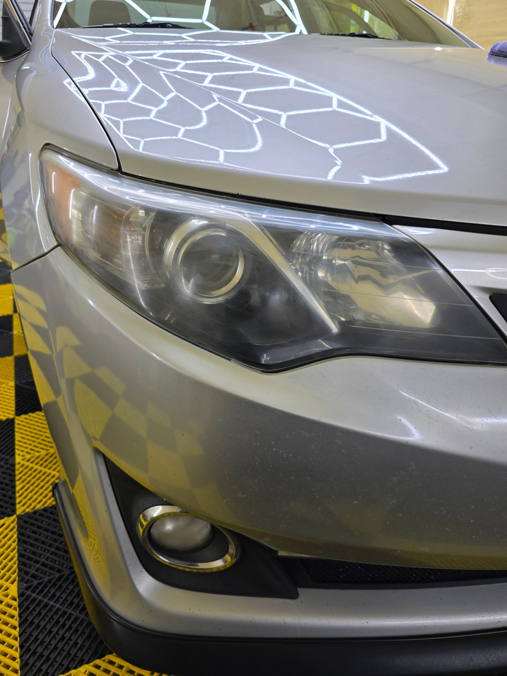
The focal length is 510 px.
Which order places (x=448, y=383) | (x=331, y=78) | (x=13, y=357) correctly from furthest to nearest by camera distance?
(x=13, y=357)
(x=331, y=78)
(x=448, y=383)

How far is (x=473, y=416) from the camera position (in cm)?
59

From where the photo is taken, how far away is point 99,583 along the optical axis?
0.75 meters

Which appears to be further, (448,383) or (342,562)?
(342,562)

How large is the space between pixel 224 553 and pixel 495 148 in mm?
696

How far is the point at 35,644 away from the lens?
94 centimetres

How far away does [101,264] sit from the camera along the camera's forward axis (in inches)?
27.0

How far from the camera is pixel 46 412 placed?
865 mm

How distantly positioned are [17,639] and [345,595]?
0.66m

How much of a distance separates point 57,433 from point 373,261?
21.5 inches

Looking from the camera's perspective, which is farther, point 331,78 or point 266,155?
point 331,78

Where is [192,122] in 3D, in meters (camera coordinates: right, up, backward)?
(-0.09, 0.32, -0.75)

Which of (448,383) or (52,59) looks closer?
(448,383)

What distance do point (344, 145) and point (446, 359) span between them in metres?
0.33

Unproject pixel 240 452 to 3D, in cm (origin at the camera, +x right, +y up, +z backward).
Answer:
(-2, -13, -60)

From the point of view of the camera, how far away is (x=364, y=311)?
2.12 ft

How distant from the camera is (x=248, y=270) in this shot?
25.8 inches

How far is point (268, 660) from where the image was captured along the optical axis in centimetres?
70

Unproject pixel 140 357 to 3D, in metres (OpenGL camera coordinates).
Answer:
(-0.14, -0.02, -0.62)

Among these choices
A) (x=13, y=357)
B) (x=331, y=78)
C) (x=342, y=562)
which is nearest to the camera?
(x=342, y=562)

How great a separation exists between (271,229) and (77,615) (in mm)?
835

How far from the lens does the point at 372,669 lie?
27.6 inches

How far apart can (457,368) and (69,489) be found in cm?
63
